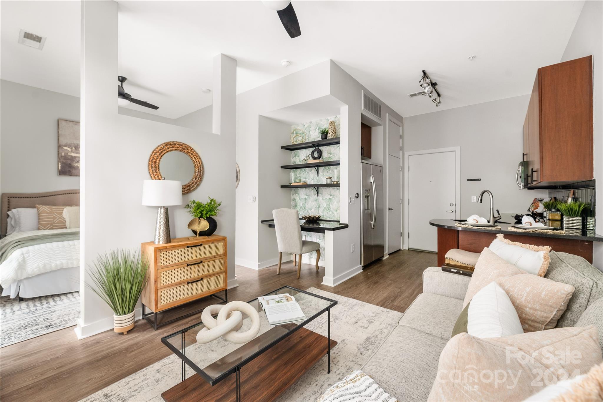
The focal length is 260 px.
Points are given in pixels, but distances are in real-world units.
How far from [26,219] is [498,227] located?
4714mm

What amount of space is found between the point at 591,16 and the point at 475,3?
845mm

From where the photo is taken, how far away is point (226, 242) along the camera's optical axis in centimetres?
292

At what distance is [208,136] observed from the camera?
9.87 feet

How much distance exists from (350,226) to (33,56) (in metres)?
4.34

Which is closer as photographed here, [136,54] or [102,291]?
[102,291]

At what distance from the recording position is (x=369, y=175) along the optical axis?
4164mm

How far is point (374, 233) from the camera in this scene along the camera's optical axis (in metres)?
4.32

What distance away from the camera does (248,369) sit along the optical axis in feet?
4.55

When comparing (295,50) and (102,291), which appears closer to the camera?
(102,291)

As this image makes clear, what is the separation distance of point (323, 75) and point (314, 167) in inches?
58.7

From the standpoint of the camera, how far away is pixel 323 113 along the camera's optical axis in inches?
161

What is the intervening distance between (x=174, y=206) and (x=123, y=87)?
2.65 m

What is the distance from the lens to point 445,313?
1.53 metres

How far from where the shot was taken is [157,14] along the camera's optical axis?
2479 millimetres

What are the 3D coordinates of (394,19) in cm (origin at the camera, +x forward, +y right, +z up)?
(253, 91, 178)

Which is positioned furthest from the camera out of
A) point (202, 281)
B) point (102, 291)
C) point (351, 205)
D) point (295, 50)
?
point (351, 205)

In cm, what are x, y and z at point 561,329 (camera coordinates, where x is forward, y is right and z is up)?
(67, 68, -34)

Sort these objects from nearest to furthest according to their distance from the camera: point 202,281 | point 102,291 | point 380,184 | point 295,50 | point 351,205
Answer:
point 102,291 → point 202,281 → point 295,50 → point 351,205 → point 380,184

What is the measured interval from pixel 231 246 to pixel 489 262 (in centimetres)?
267

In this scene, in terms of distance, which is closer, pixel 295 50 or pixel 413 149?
pixel 295 50

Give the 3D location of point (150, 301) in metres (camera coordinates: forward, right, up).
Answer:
(2.30, -1.35, -0.90)

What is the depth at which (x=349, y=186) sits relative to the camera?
3.59 metres
